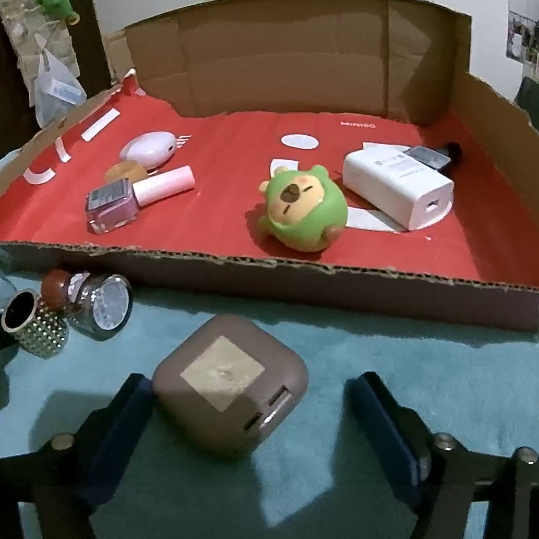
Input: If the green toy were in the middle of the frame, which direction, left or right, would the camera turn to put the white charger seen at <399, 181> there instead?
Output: right
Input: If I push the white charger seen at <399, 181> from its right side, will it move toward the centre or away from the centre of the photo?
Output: toward the centre
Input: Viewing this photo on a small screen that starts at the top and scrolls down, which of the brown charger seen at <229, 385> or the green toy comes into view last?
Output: the brown charger
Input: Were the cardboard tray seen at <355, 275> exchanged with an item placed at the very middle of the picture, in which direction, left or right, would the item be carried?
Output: right
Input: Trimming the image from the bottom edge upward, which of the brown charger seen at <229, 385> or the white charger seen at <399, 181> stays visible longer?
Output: the white charger
